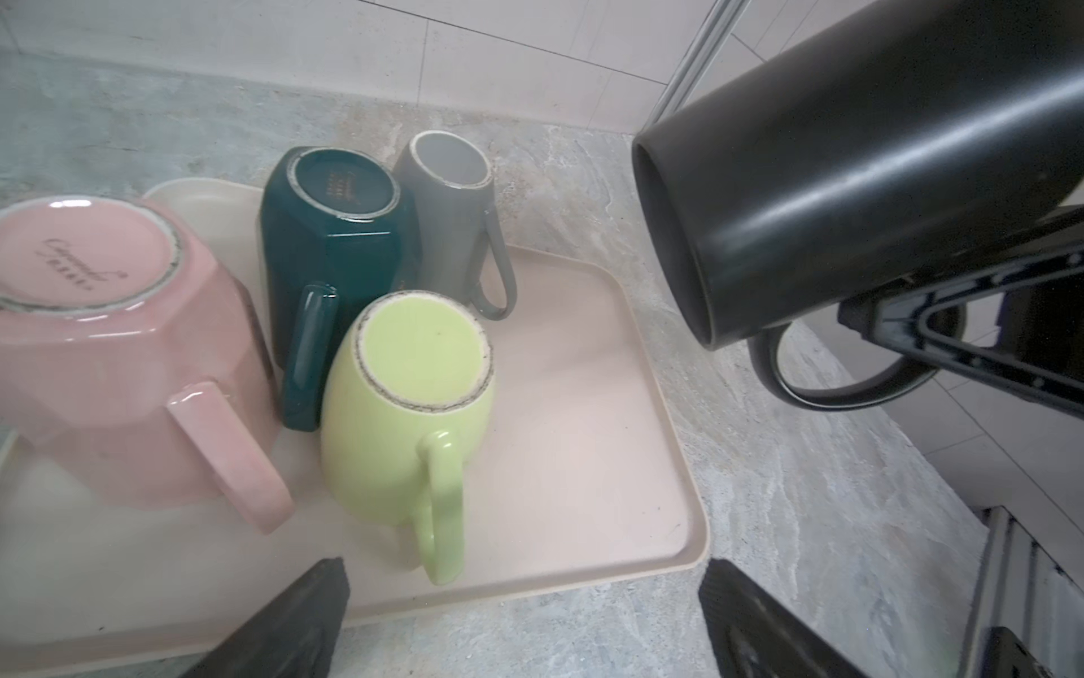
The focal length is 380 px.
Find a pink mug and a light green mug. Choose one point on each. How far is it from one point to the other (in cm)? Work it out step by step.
Pink mug: at (137, 365), depth ≈ 11.7 cm
Light green mug: at (408, 394), depth ≈ 14.1 cm
Difference in the image plane ≈ 7.7 cm
Depth difference = 14.1 − 11.7 = 2.4 cm
Distance = √(difference in the image plane² + depth difference²) = √(7.7² + 2.4²) = 8.1 cm
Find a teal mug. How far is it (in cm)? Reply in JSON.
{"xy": [340, 243], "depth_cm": 16.4}
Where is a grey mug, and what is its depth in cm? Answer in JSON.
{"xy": [442, 168], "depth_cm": 22.6}
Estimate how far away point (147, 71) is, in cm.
32.7
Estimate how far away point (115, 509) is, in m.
0.17
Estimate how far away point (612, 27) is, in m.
0.54
